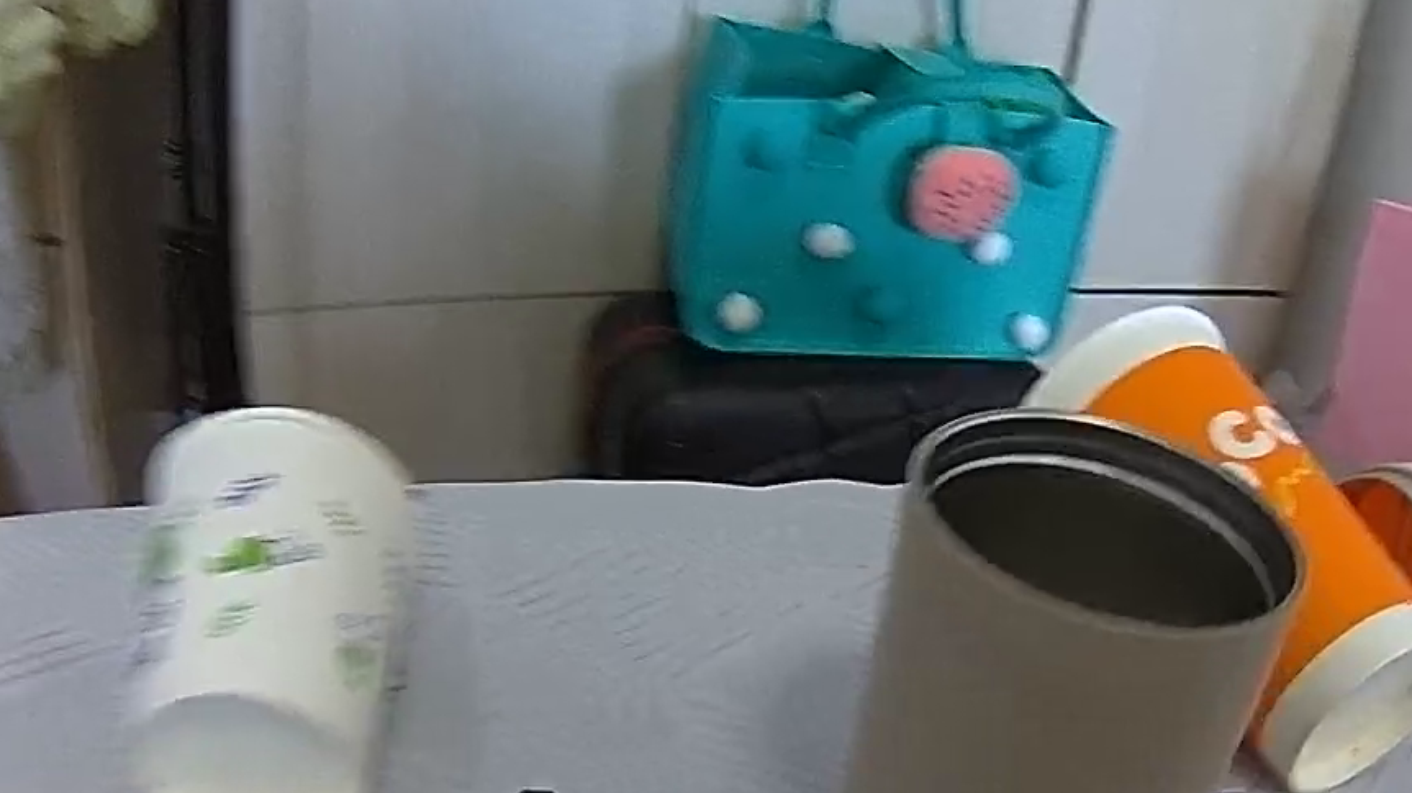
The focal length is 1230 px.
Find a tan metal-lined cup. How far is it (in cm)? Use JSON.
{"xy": [1045, 702], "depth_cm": 20.3}
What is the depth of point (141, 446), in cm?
109.3
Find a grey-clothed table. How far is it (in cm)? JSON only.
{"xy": [660, 647], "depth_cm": 32.9}
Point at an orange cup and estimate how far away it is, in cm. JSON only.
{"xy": [1340, 589], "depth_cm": 30.4}
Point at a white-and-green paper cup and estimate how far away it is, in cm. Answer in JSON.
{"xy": [266, 621], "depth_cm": 22.8}
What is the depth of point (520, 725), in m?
0.292
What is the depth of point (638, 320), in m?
0.934
